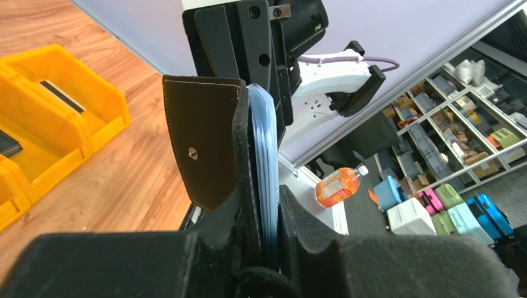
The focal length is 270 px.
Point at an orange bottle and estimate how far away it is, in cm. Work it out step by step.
Location: (337, 186)
Opposite edges: (316, 199), (367, 169)
Size in the image = √((367 − 316)² + (199 − 169)²) = 59 px
Physical size ≈ 21.0 cm
Distance from the camera = focal length × physical size ÷ size in the image = 270 × 21.0 ÷ 59 = 96.1 cm
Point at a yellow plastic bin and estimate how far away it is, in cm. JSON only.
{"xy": [46, 63], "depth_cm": 47.6}
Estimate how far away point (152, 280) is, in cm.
3.1
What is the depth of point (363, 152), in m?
2.506
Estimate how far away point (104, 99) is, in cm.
52.1
